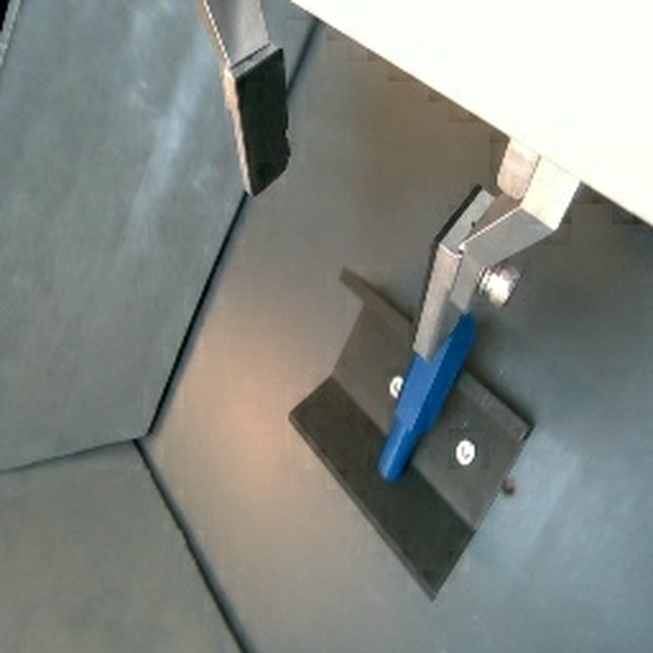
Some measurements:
Question: Guess how far the point at (82, 424) is from the lens. No need to be exact.
Answer: ~15 inches

Question: How far from the point at (82, 424) is the point at (31, 243)? No need to be exact.
Answer: ~5 inches

Question: From the camera, how far is the point at (235, 440)? No need to be exact.
Answer: ~13 inches

Question: I'd like to know the distance between the point at (353, 88) and the point at (585, 246). No need to be exact.
Answer: ~7 inches

Question: Range to the point at (281, 164)? No need to be exact.
Answer: ~7 inches

Question: What's nearer the camera in this picture, the point at (585, 246) or the point at (253, 131)?
Answer: the point at (253, 131)

